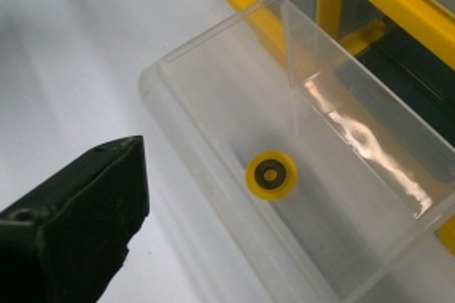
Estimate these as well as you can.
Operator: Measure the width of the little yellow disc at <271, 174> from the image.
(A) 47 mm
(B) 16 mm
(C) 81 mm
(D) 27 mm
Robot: D
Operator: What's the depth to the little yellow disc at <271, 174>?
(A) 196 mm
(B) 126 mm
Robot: A
